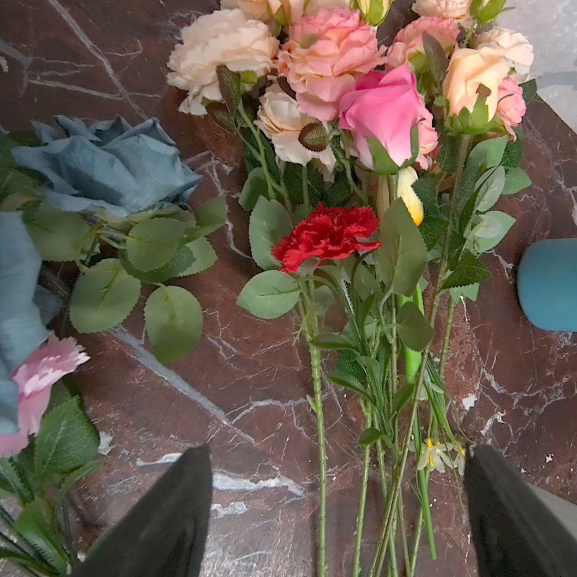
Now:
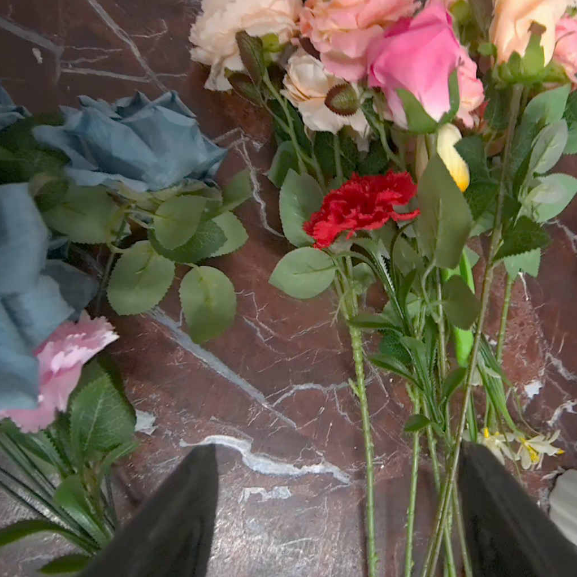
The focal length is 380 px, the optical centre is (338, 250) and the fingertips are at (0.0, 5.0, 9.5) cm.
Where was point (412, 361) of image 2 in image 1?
[367, 379]
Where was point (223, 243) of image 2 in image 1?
[191, 263]
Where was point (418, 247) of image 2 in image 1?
[376, 273]
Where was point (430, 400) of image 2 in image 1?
[382, 415]
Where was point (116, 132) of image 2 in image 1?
[100, 159]
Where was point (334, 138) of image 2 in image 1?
[303, 169]
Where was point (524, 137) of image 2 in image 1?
[469, 178]
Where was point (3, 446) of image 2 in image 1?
out of view
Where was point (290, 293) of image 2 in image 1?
[256, 313]
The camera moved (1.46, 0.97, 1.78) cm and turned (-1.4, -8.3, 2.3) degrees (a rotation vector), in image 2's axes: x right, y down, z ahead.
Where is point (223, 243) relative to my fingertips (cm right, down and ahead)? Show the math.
Match in image 1: (191, 263)
Lens distortion: small
With the camera's turn undone = (191, 263) rotated by (1.4, 8.3, -2.3) degrees = (252, 258)
Disparity in x = 252 - 223 = 29 px
Pixels from centre = 252 - 338 = -86 px
Depth = (focal length * move right - pixels from centre * move ahead) / disparity = (380 * 1.46 - (-86) * 1.78) / 29 = (554.8 - (-153.08)) / 29 = 707.88 / 29 = 24.4 cm
Right of the camera = (x - centre x) * depth / focal length = (223 - 338) * 24.4 / 380 = -7.4 cm
Down from the camera = (y - centre y) * depth / focal length = (243 - 250) * 24.4 / 380 = -0.4 cm
From the fingertips = (right, down, depth) - fingertips = (-7.4, -0.4, 24.4) - (0.0, 5.0, 9.5) = (-7.4, -5.4, 14.9) cm
Between the fingers? no
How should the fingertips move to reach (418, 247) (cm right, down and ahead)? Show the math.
Match in image 1: (376, 273)
Lens distortion: small
With the camera's turn undone = (376, 273) rotated by (1.4, 8.3, -2.3) degrees = (433, 261)
Disparity in x = 433 - 418 = 15 px
Pixels from centre = 433 - 338 = 95 px
Depth = (focal length * move right - pixels from centre * move ahead) / disparity = (380 * 1.46 - 95 * 1.78) / 15 = (554.8 - 169.1) / 15 = 385.7 / 15 = 25.7 cm
Right of the camera = (x - centre x) * depth / focal length = (418 - 338) * 25.7 / 380 = 5.4 cm
Down from the camera = (y - centre y) * depth / focal length = (247 - 250) * 25.7 / 380 = -0.2 cm
From the fingertips = (right, down, depth) - fingertips = (5.4, -0.2, 25.7) - (0.0, 5.0, 9.5) = (5.4, -5.2, 16.2) cm
Between the fingers? no
